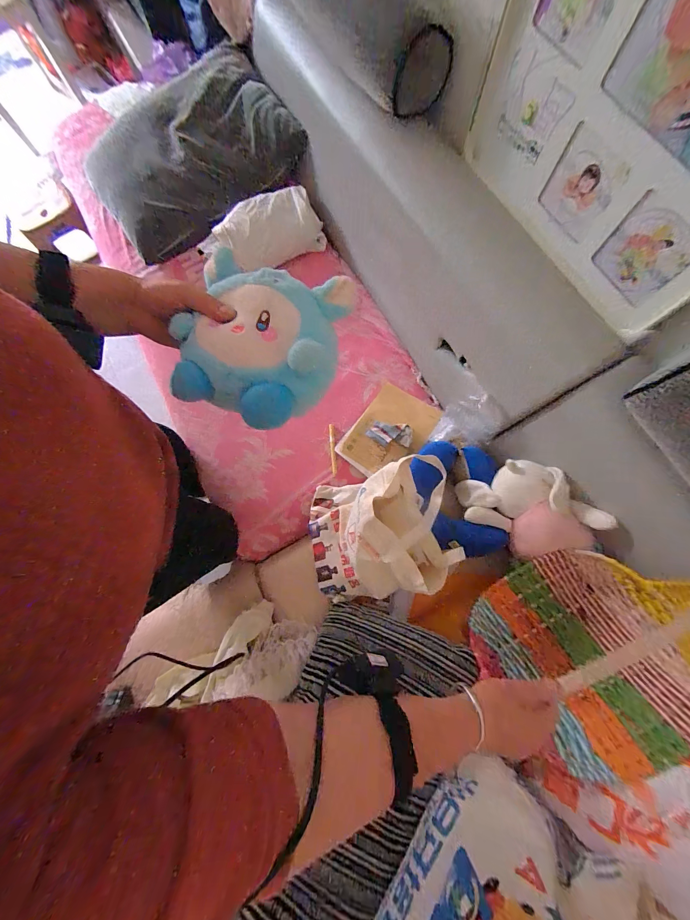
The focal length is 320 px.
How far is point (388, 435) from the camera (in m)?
0.85
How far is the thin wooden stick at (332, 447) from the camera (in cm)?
86.2
